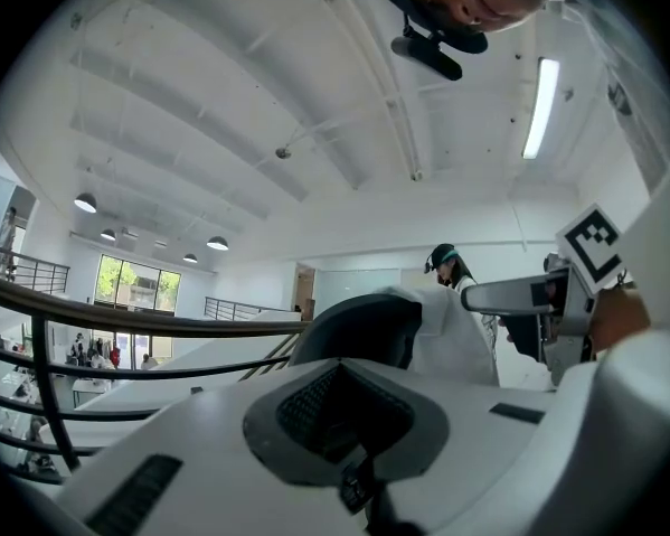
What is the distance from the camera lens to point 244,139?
2.423m

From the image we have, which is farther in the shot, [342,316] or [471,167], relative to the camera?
[471,167]

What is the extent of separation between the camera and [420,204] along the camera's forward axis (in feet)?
8.547

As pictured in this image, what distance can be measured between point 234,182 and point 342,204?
264.4 cm

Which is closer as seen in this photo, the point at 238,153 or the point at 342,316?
the point at 342,316

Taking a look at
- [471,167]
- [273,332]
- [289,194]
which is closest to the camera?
[273,332]

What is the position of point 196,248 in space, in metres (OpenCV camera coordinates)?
(-5.476, -0.795, 5.596)

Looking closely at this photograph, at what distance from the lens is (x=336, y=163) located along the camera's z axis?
271.2cm

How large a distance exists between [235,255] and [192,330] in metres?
5.973

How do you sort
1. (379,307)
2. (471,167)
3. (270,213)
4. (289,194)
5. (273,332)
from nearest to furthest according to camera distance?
1. (379,307)
2. (273,332)
3. (471,167)
4. (289,194)
5. (270,213)

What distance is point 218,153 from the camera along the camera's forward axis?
2611 millimetres

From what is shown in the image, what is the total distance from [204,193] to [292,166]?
2.517m

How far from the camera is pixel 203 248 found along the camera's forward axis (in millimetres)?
5833

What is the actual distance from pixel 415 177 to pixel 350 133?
130.7 centimetres

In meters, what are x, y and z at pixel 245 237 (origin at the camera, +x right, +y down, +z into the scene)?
(-3.101, -1.064, 5.444)

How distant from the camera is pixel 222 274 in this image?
6.207 meters

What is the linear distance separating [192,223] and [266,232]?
2.515 meters

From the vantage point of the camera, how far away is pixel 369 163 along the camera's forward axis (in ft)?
9.200

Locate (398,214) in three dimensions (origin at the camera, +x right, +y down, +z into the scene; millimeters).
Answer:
(1114, -951, 2790)

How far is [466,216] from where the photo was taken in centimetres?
214.8

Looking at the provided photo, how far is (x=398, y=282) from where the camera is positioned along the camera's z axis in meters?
4.483

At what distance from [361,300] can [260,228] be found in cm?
553.9

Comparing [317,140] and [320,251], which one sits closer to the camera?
[317,140]
